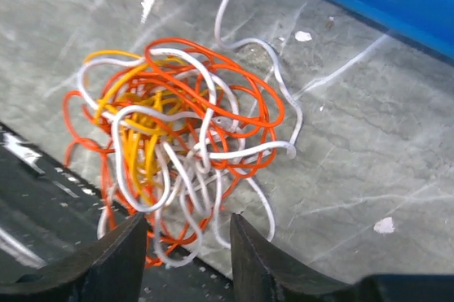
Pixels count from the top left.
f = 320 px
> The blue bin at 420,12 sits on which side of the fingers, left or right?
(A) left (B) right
B
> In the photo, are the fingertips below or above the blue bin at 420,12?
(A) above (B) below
B
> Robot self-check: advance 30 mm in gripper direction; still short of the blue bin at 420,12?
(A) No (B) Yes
B
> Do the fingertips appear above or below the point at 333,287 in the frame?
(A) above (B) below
A
